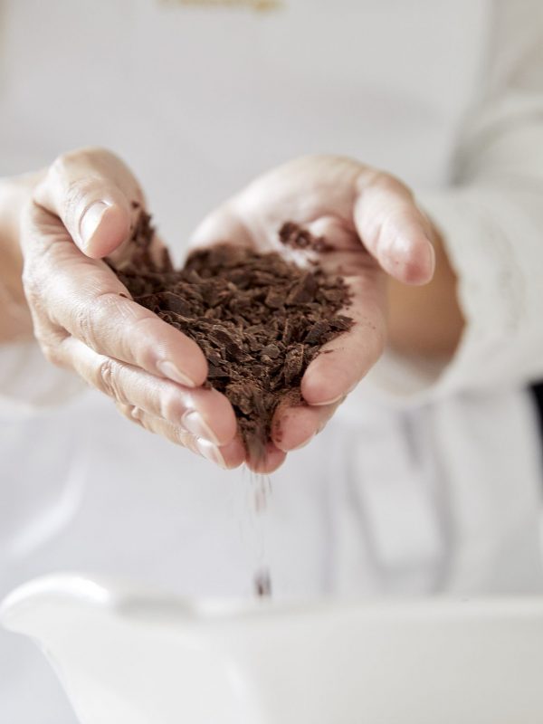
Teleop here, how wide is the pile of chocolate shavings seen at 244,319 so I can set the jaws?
7.5 centimetres
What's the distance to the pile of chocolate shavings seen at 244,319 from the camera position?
43.1 centimetres
